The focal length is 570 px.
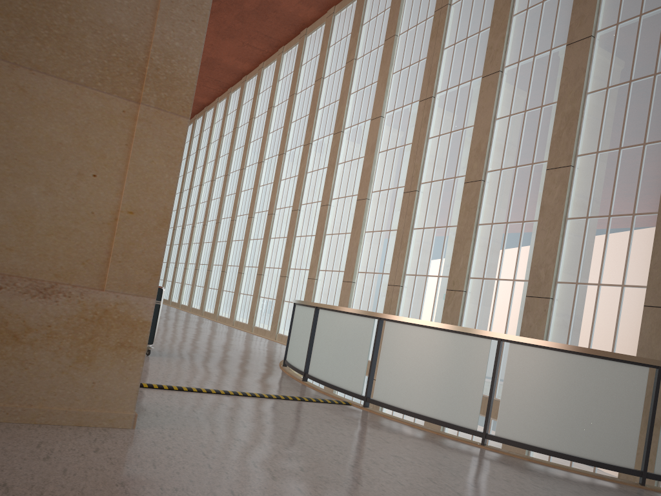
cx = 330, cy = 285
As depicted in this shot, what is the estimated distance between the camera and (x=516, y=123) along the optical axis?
17076 millimetres

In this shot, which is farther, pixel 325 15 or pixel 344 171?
pixel 325 15

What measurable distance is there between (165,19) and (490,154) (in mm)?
13411

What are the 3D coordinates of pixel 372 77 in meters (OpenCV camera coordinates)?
(1.84, -9.22, 25.29)

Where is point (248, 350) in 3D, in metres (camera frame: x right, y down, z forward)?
(-2.54, 2.00, 17.64)

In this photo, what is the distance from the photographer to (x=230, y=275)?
1463 inches

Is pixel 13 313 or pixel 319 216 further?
pixel 319 216

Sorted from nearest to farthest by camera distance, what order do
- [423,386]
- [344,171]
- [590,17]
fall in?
[423,386], [590,17], [344,171]

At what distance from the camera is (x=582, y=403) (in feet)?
27.1

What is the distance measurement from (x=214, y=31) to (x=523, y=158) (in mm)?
25674

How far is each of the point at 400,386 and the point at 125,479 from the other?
5.97m

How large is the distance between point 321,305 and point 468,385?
4.15 m

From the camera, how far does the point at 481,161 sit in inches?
704

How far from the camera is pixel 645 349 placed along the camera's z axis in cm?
1233

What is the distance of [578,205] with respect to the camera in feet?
48.0

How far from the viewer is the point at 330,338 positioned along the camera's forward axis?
11793 millimetres

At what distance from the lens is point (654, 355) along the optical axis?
39.8ft

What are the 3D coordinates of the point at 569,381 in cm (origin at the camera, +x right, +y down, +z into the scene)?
(348, 140, 834)

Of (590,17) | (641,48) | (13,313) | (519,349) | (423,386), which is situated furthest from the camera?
(590,17)

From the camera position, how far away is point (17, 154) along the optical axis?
5.70 metres

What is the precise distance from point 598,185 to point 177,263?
133 ft

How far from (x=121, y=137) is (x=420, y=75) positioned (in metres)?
18.0
